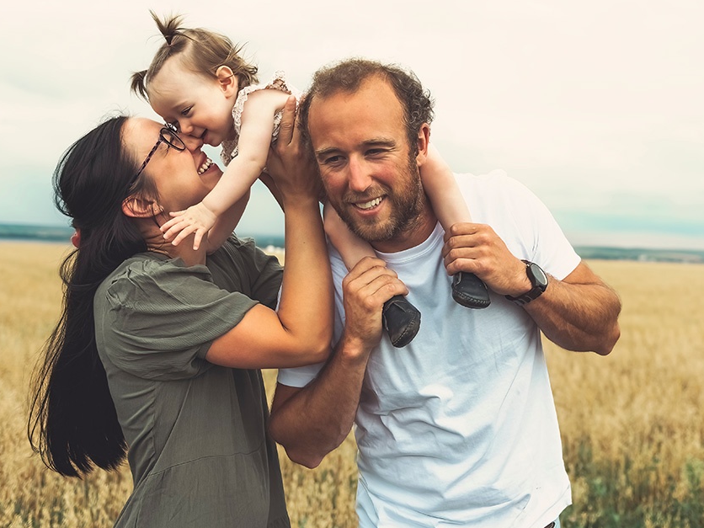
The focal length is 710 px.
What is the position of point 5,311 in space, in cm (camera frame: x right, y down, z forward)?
(-612, 83, 1231)

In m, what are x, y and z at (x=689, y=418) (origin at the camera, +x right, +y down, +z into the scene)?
(3.11, 1.43, 6.64)

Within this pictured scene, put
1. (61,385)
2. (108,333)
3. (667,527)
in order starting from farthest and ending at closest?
1. (667,527)
2. (61,385)
3. (108,333)

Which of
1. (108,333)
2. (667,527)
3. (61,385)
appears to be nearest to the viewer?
(108,333)

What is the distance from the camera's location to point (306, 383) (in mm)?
2620

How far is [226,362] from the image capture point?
221cm

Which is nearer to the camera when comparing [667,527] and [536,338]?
[536,338]

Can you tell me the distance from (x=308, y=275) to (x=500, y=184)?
839 millimetres

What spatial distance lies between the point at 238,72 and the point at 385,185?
1497 millimetres

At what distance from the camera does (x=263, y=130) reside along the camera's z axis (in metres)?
3.01

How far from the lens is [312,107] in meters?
2.48

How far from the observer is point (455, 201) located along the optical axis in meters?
2.58

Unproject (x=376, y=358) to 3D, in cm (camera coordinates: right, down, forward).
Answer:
(9, 33, 251)

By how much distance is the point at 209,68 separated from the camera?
11.1 ft

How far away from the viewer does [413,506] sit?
2.48 m

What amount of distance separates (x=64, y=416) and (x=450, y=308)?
1.52 metres

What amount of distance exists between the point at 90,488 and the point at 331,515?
65.3 inches

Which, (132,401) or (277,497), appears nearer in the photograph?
(132,401)

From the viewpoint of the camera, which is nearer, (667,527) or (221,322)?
(221,322)

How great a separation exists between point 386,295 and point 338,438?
586 mm

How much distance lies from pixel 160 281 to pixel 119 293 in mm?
131

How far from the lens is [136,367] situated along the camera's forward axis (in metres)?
2.17

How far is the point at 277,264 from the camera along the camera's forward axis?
3.06m
